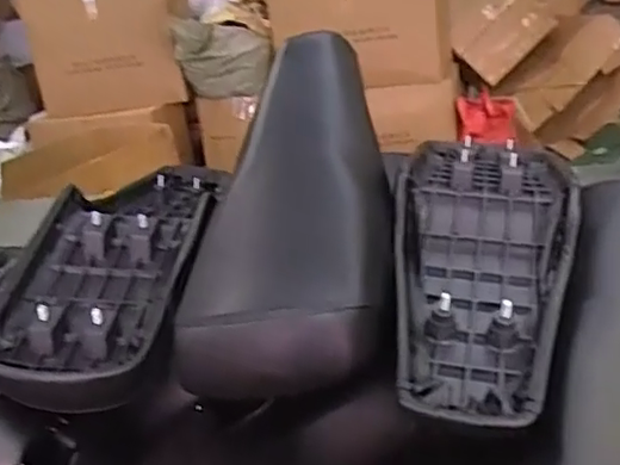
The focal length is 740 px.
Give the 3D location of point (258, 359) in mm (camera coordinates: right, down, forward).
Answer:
(-39, 95, 550)

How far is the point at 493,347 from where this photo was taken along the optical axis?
0.600 meters

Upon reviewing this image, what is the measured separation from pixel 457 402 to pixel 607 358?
161mm

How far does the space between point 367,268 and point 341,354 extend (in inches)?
3.34

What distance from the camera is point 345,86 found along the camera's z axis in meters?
0.815

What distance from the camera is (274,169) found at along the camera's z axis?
78.7 centimetres

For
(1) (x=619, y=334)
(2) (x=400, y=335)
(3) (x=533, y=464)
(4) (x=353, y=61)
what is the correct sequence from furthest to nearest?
(4) (x=353, y=61) > (1) (x=619, y=334) > (2) (x=400, y=335) > (3) (x=533, y=464)

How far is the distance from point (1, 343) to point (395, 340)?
35.0 centimetres

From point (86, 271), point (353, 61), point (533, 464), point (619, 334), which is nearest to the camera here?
point (533, 464)

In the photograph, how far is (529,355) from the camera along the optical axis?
0.574m

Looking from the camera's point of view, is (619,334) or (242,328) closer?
(242,328)

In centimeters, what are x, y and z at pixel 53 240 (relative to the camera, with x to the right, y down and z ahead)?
(-26.4, 0.8, 75.1)

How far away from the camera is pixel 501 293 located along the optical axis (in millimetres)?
659

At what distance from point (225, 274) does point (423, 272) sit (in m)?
0.183

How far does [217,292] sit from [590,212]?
15.69 inches

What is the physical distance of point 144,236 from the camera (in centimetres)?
74.6

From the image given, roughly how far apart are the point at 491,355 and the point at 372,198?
0.592 ft

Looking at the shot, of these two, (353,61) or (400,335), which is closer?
(400,335)

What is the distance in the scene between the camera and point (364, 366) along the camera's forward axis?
0.556 meters

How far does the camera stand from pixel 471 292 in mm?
665

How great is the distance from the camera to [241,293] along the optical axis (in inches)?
27.28

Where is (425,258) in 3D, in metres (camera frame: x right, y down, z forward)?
(0.110, 0.024, 0.708)

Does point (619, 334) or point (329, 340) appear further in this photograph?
point (619, 334)
